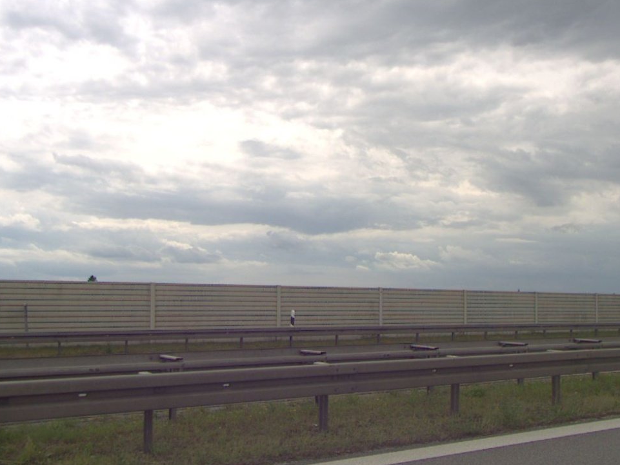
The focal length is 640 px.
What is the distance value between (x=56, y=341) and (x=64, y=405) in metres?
15.3

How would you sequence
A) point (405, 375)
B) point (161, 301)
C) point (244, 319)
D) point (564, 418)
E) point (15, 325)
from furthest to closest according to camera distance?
point (244, 319), point (161, 301), point (15, 325), point (564, 418), point (405, 375)

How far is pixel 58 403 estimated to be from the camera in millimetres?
4768

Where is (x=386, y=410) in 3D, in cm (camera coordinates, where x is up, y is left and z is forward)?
(-206, -91, 761)

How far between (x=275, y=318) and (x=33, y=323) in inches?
342

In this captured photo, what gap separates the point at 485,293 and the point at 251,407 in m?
24.6

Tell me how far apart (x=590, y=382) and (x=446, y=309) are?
18656 millimetres

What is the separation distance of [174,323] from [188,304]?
789 mm

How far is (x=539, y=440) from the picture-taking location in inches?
246

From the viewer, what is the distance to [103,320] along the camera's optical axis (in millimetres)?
19776

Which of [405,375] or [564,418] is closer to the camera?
[405,375]

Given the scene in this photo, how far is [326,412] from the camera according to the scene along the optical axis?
22.9ft

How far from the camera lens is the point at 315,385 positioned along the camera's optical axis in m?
6.26

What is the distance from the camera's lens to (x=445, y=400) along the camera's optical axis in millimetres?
8164

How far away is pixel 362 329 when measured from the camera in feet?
85.1

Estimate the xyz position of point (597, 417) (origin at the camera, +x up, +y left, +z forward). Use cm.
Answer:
(-208, -334, 762)

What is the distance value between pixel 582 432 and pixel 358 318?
1919 cm

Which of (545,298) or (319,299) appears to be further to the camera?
(545,298)

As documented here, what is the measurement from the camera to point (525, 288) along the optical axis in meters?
32.1

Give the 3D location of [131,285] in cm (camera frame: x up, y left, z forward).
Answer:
(-167, 589, 2041)

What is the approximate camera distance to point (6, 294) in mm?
18199

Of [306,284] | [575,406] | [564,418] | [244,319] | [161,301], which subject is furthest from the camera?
[306,284]

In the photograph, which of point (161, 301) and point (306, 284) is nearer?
point (161, 301)
